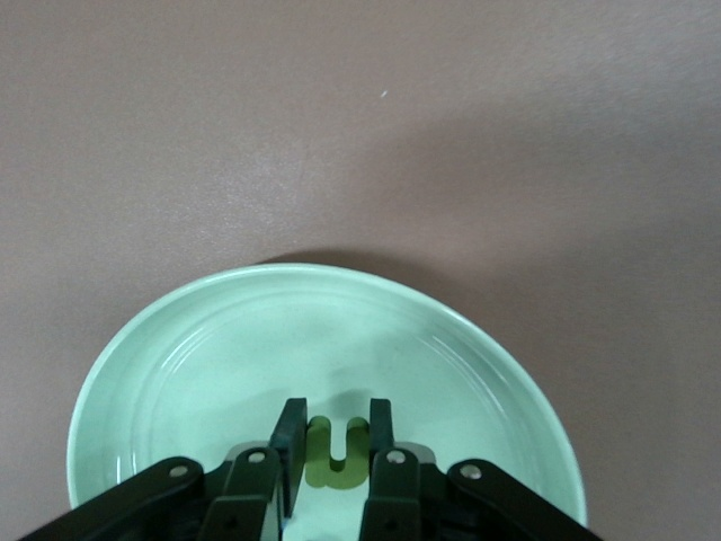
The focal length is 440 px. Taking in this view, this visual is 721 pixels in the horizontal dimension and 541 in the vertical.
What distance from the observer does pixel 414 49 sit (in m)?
0.15

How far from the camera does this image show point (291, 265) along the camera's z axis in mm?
144

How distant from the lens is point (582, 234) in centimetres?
15.9

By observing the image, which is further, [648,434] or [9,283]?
[9,283]

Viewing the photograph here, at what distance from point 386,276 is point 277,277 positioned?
43 mm

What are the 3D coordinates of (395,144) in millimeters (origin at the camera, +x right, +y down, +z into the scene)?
(12, -48, 161)

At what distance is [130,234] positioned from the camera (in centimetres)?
18.0

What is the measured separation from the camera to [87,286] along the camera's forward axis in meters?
0.19

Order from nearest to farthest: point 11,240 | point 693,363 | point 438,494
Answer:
1. point 438,494
2. point 693,363
3. point 11,240

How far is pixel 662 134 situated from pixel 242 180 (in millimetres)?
153

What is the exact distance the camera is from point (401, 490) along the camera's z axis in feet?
0.33

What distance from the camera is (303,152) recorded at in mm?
165

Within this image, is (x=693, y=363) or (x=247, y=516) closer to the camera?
(x=247, y=516)

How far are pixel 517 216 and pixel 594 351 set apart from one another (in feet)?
0.20

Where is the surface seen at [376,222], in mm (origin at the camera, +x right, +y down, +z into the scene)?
(5, -20, 167)

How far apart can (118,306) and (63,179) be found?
0.06m

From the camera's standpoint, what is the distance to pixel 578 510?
14.9 centimetres
